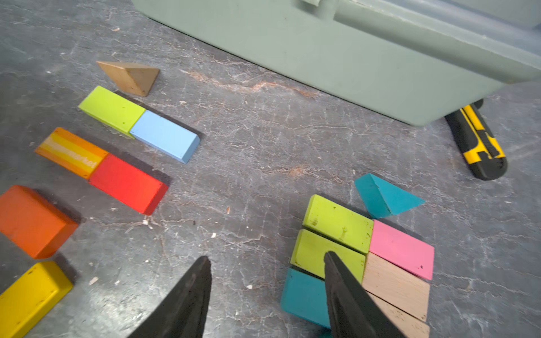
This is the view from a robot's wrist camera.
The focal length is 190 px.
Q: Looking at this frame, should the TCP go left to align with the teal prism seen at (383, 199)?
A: No.
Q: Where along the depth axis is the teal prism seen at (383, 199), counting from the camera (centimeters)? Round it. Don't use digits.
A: Seventeen centimetres.
